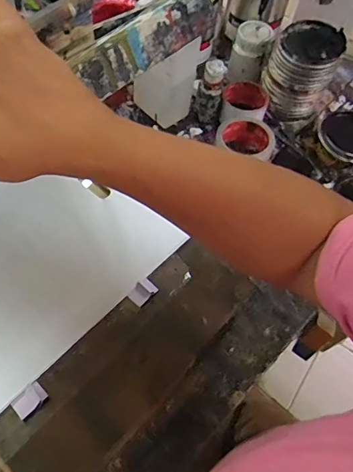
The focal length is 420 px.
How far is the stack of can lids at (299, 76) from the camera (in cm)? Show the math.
Edge pixels: (322, 21), (277, 120)
Real span: about 18.3 cm
Apparent span = sqrt((322 - 277)^2 + (120 - 21)^2) = 109 px
Distance from the camera = focal length * real span / apparent span = 420 * 18.3 / 109 = 70.5 cm
